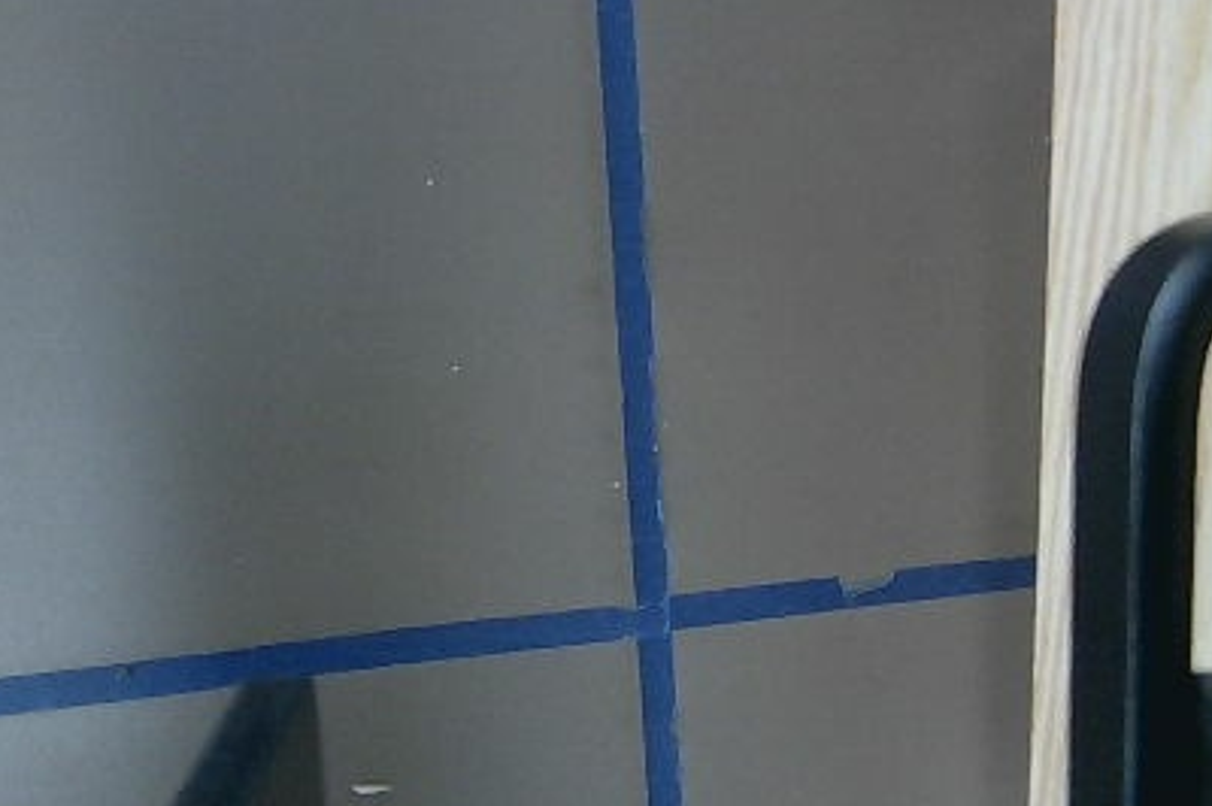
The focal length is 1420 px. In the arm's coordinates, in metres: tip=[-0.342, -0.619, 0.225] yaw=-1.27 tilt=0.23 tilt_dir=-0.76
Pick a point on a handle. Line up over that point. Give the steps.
Handle: at (1146, 652)
Going straight down, the gripper lands at: (535, 448)
Error right in the image ≈ 0.032 m
Error up in the image ≈ 0.013 m (measured parallel to the ground, though from here the point appears below the landing spot)
Image right, in the arm's axes = (cos(yaw), sin(yaw)) = (cos(-1.27), sin(-1.27)) = (0.296, -0.955)
Image up, in the arm's axes = (-sin(yaw), cos(yaw)) = (0.955, 0.296)
Move = error right * image right + error up * image up = 0.032 * (0.296, -0.955) + 0.013 * (0.955, 0.296) = (0.022, -0.027) m
New position = tip + move = (-0.342, -0.619) + (0.022, -0.027) = (-0.320, -0.646) m
Length of the move = sqrt(0.022^2 + (-0.027)^2) = 0.035 m
Lined up before the move (within 0.02 m)? 0.035 >= 0.02, so no
